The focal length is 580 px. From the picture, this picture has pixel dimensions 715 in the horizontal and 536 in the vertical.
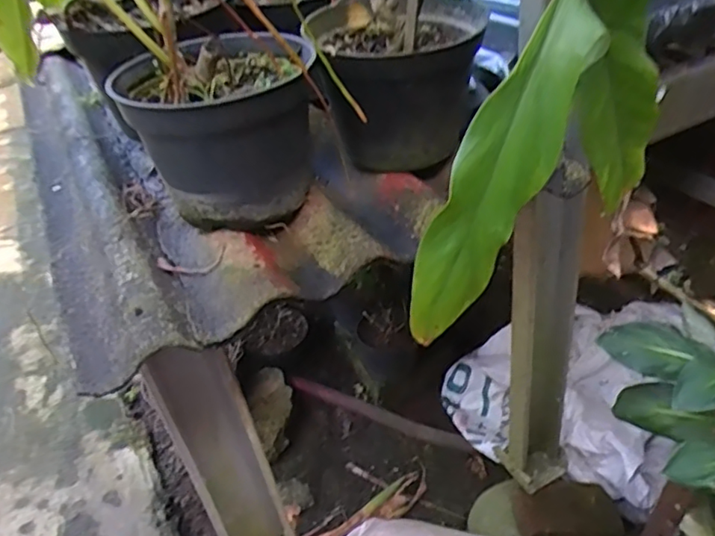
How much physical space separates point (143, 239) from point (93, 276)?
51 mm

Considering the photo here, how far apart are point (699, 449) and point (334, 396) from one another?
0.783m

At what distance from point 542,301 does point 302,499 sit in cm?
58.2

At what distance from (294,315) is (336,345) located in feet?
0.415

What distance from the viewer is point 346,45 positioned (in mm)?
499

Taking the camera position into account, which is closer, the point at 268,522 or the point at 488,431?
the point at 268,522

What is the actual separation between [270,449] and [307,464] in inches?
2.98

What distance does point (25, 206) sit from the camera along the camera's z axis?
1750 millimetres

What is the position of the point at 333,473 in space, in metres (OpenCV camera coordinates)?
(-0.045, 0.383, 1.081)

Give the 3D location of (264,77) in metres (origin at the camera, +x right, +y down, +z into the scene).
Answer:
(-0.075, -0.155, 0.471)

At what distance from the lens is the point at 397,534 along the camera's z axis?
2.473 feet

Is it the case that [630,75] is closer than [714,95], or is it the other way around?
[630,75]

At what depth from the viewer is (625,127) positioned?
28.0 centimetres

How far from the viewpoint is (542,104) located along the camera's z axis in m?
0.220

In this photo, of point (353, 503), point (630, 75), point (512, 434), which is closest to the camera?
point (630, 75)

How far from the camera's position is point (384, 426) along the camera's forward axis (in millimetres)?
1162

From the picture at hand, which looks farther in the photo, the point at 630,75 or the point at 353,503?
the point at 353,503

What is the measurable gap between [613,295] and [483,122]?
1149 millimetres

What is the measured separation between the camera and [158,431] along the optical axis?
1.128 metres

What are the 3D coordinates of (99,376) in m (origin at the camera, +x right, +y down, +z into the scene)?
(-0.162, 0.068, 0.365)

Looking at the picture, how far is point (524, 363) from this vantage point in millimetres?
765

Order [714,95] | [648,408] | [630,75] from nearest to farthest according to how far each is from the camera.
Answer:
1. [630,75]
2. [648,408]
3. [714,95]

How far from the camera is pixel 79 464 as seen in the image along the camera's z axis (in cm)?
103.3
